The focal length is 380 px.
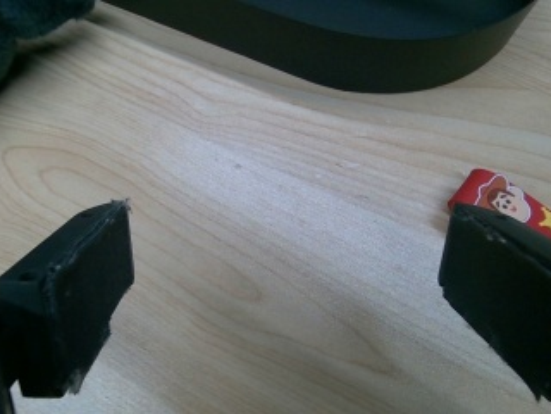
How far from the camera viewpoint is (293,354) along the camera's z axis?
12.2 cm

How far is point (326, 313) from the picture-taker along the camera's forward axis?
128 mm

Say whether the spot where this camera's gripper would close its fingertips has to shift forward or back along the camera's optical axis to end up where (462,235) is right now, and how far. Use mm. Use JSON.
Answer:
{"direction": "back", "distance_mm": 25}

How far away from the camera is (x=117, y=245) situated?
84 millimetres

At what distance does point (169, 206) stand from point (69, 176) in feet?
0.147

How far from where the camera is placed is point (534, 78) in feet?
0.560

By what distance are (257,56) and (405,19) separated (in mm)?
75

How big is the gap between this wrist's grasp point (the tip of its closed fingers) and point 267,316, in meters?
0.034

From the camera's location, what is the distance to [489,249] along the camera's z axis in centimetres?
7.9

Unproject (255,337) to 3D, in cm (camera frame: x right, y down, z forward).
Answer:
(-0.7, 4.3, 12.4)

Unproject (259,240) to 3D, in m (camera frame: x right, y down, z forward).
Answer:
(-0.006, 0.012, 0.138)

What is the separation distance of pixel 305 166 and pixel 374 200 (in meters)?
0.030

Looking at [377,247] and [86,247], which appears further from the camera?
[377,247]

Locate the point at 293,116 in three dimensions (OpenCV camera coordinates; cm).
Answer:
(0.7, -3.9, 16.1)

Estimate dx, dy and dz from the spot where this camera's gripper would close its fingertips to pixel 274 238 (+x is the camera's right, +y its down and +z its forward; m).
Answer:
(-0.003, 0.005, 0.026)

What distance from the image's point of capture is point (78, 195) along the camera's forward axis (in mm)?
144

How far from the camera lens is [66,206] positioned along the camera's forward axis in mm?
143

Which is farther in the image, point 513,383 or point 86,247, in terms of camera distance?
point 513,383

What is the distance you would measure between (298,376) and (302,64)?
0.123 metres

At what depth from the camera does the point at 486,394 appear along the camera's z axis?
119 mm

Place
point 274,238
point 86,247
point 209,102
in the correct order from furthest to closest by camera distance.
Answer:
point 209,102 → point 274,238 → point 86,247

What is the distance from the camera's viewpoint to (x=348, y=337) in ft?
0.410

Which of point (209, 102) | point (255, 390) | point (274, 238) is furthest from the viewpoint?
point (209, 102)

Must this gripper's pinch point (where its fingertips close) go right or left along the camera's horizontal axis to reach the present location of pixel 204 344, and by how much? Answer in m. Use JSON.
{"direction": "left", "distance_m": 0.026}

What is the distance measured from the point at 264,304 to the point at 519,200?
3.64 inches

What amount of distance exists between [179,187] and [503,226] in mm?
109
